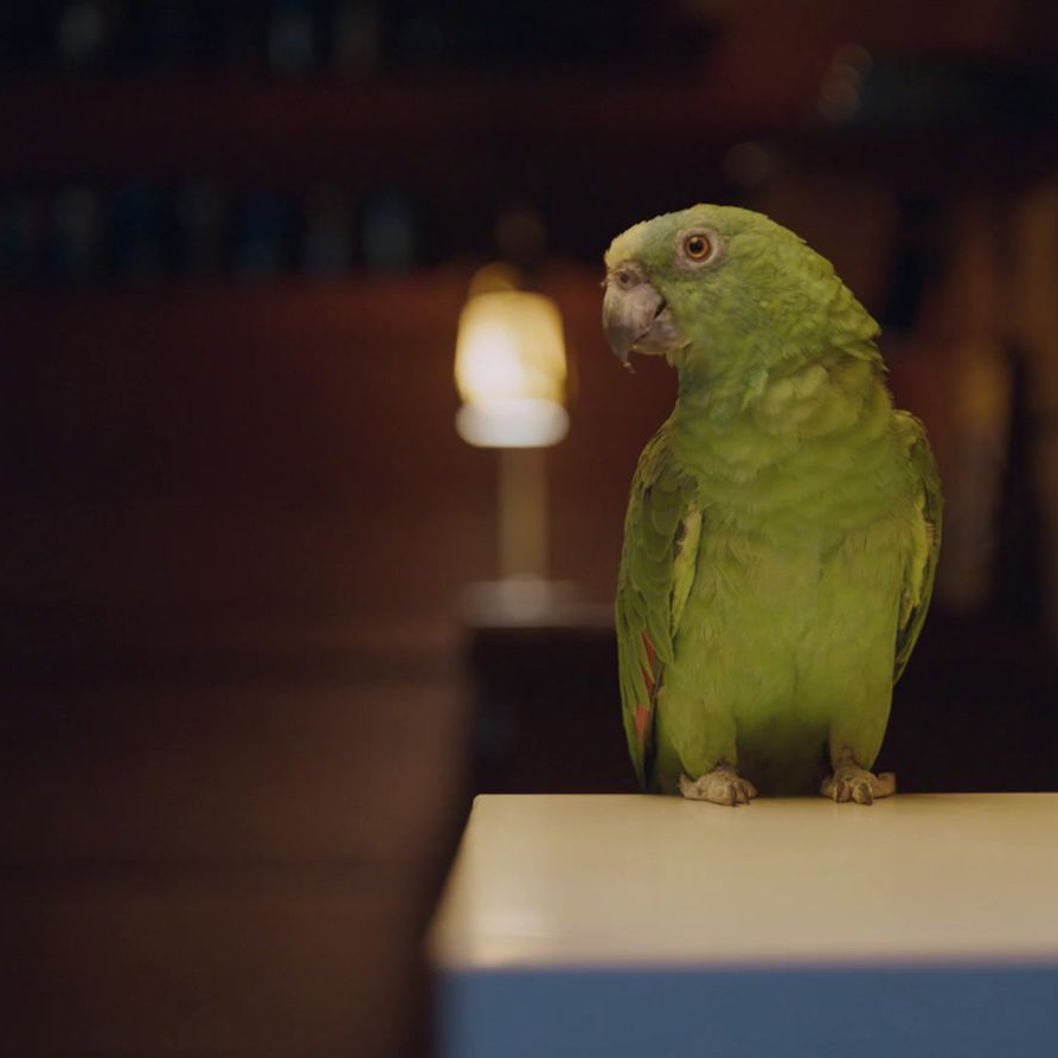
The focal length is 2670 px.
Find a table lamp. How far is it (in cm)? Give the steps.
Location: (513, 422)
Edge pixels: (505, 265), (529, 619)
Span in pixels = √((529 − 505)² + (619 − 265)²) = 355 px
True span ≈ 37.2 cm
Depth = focal length × true span ÷ span in pixels = 2670 × 37.2 ÷ 355 = 279.8 cm
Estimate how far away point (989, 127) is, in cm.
262.6
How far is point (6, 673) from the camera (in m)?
3.221
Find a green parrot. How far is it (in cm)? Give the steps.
Location: (761, 518)
Edge pixels: (738, 211), (784, 792)
Span in pixels = √((784 − 738)² + (792 − 211)²) = 583 px
True span ≈ 27.6 cm
Depth = focal length × true span ÷ span in pixels = 2670 × 27.6 ÷ 583 = 126.4 cm
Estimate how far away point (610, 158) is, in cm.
341.1
